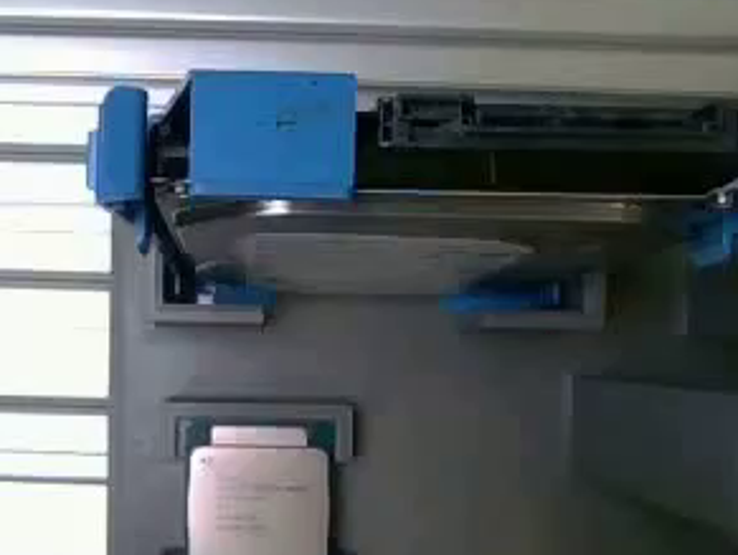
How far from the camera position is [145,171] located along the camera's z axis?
0.160 m

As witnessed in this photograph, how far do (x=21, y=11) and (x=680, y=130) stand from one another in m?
0.226

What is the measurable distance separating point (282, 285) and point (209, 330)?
4.0 centimetres

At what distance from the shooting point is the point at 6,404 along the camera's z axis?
309 mm

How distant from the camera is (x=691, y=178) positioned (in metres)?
0.172

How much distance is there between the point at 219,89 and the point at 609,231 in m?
0.074

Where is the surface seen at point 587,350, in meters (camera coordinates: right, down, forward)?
(0.067, 0.024, 0.321)

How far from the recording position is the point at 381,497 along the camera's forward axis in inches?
12.21

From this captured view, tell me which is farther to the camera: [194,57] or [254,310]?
[194,57]

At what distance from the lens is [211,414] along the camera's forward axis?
0.296 meters

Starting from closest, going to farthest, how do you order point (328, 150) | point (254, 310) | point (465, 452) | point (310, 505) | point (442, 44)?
point (328, 150) < point (254, 310) < point (310, 505) < point (465, 452) < point (442, 44)

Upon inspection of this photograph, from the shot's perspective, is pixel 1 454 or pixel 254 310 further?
pixel 1 454

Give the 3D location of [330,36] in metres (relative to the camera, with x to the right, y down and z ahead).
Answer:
(-0.013, -0.076, 0.330)

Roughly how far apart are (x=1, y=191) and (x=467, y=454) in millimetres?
170

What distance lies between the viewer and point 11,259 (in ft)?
1.021

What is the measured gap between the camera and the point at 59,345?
0.311m

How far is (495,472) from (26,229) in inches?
6.60

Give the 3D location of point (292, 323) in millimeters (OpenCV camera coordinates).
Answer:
(-24, 14, 311)

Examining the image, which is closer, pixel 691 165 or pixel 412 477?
pixel 691 165

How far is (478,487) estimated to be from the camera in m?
0.314

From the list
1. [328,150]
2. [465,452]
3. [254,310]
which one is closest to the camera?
[328,150]

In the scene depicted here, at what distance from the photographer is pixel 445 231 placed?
0.619 feet

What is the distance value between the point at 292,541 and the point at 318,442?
0.031 m
